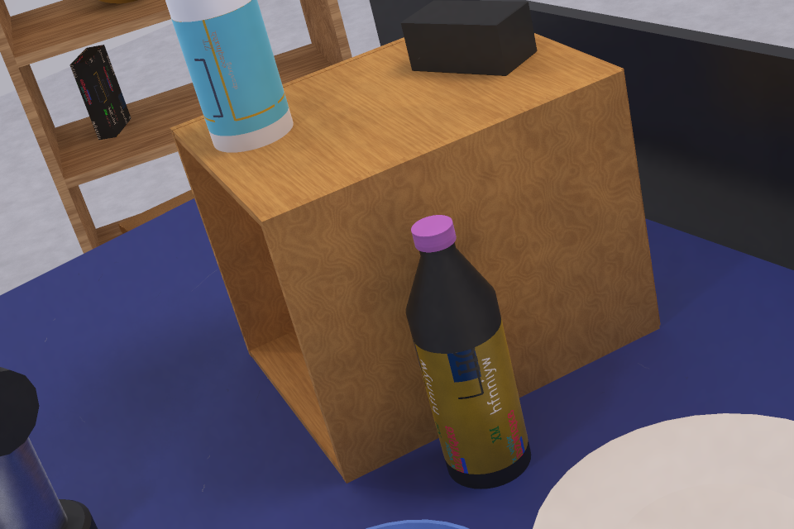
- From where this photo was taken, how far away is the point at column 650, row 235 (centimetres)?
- Around 119.4 cm.
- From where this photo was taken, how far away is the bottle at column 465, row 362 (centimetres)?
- Around 86.9 cm.
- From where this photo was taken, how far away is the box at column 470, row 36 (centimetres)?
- Around 98.3 cm.
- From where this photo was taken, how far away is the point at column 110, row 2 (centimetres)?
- Around 213.8 cm.
